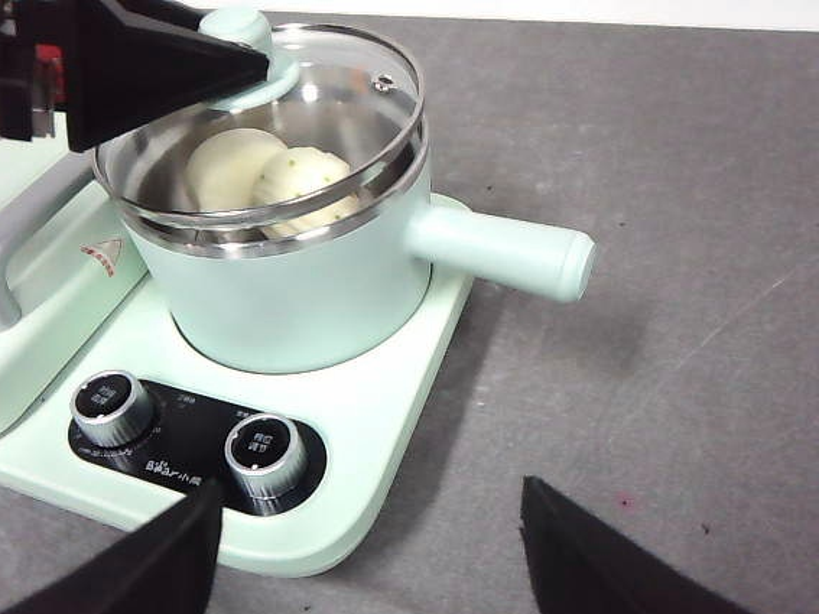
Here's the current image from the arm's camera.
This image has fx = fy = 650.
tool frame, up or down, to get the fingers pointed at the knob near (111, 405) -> Down.
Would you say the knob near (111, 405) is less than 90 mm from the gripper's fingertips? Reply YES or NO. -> NO.
